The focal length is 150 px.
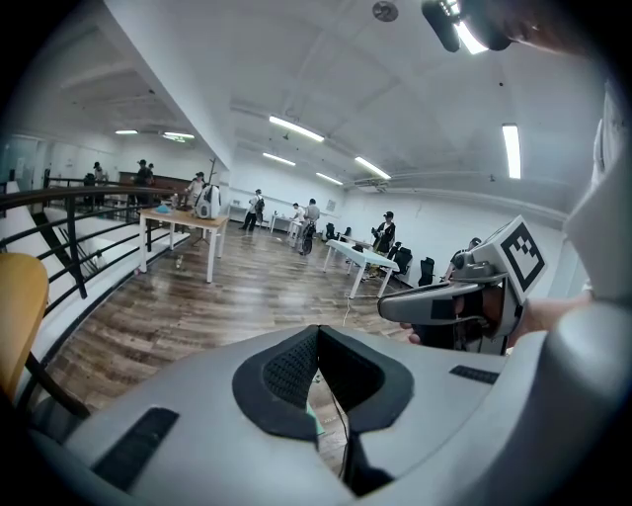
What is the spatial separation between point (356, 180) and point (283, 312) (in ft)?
20.357

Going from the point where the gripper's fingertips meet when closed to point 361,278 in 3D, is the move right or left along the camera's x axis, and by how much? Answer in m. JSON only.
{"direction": "right", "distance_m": 1.127}

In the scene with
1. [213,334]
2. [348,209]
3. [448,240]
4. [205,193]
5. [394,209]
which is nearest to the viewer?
[213,334]

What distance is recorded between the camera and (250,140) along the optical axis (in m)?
4.706

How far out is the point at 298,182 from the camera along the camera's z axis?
6588 millimetres

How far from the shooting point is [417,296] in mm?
129

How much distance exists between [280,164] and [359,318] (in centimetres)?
687.6

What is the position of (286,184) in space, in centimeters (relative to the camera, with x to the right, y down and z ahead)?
(-146.8, -313.3, 649.5)

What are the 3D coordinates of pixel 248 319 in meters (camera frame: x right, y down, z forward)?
(-0.698, 0.676, 1.333)

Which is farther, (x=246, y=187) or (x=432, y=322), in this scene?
(x=246, y=187)

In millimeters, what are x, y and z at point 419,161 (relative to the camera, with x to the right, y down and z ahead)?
(2991, -2690, 3557)

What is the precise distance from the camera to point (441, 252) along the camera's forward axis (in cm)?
337.2

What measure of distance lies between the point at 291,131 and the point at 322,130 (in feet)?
3.430

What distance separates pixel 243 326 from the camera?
4.015ft

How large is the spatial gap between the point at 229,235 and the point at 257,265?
2210 mm

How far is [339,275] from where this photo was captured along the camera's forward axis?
11.680 feet

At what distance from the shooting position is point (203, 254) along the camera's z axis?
2386 millimetres

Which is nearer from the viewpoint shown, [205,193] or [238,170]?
[205,193]

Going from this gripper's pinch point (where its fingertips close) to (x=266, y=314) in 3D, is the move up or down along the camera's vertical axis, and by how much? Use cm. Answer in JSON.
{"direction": "down", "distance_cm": 63.2}

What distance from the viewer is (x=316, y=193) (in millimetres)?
6925

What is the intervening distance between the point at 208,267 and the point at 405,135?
15.543 ft

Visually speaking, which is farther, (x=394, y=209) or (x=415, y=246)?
(x=394, y=209)

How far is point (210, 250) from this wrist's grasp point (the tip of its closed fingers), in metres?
1.972

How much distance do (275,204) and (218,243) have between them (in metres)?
3.993

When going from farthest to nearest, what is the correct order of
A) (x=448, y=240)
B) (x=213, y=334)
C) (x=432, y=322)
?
1. (x=448, y=240)
2. (x=213, y=334)
3. (x=432, y=322)

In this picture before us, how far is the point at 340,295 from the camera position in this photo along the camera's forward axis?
2529mm

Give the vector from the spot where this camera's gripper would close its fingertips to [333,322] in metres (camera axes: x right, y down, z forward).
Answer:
(0.170, 0.808, 1.600)
